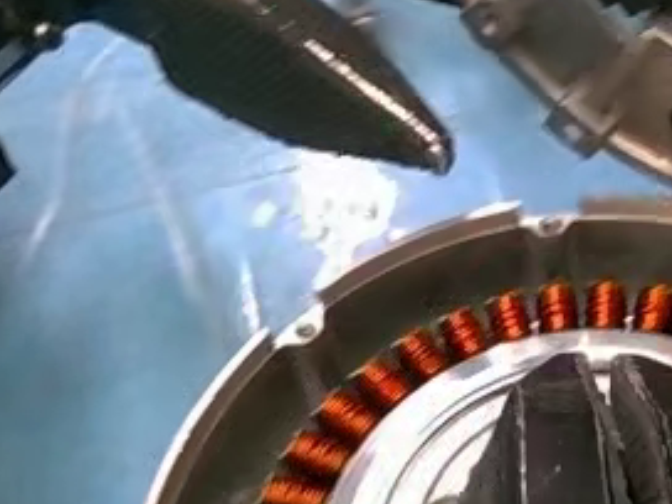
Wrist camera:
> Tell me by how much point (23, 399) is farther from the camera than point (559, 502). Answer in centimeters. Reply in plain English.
The difference in camera distance, point (23, 399) minus point (559, 502), is 10.0 cm.
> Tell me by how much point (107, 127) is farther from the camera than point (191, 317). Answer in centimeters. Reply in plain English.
The difference in camera distance, point (107, 127) minus point (191, 317), is 4.3 cm.
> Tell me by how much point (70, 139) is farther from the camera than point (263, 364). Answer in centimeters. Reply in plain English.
The difference in camera distance, point (70, 139) minus point (263, 364), is 9.5 cm.
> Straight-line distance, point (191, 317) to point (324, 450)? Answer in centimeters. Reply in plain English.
The Euclidean distance from point (191, 317) to point (324, 450) measures 6.3 cm.
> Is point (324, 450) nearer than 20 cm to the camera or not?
Yes.
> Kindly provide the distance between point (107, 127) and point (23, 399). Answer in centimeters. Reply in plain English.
The straight-line distance between point (107, 127) and point (23, 399) is 6.9 cm.
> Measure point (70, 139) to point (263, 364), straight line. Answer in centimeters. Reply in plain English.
The segment joining point (70, 139) and point (263, 364) has a length of 11.1 cm.
